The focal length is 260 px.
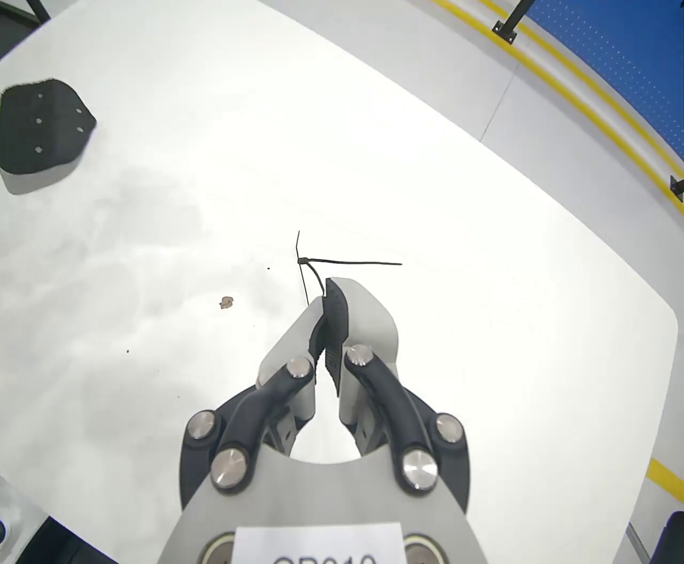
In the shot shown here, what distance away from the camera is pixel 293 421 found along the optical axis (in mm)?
85

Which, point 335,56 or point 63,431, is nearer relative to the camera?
point 63,431

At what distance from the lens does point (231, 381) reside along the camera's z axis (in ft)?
0.788

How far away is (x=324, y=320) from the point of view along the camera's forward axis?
107mm

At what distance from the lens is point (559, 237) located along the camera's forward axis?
0.333 metres

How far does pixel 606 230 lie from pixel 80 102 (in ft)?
6.299

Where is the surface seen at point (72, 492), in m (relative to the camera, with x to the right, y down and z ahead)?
(-0.218, 0.172, 0.200)

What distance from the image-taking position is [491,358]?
285 mm

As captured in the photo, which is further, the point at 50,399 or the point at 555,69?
the point at 555,69

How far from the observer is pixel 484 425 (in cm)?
26.9

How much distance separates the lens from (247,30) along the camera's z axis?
31.4 cm

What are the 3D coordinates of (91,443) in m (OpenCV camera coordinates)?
(-0.205, 0.133, 0.211)

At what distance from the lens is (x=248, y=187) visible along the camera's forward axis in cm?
27.8

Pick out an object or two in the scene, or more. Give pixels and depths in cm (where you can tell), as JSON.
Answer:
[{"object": "white table", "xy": [481, 224], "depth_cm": 31.7}, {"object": "black zip tie", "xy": [343, 263]}]

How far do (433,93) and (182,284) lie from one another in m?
1.422

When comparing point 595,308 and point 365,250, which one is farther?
point 595,308

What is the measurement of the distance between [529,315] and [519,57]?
183.1 centimetres

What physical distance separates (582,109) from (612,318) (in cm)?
178.9
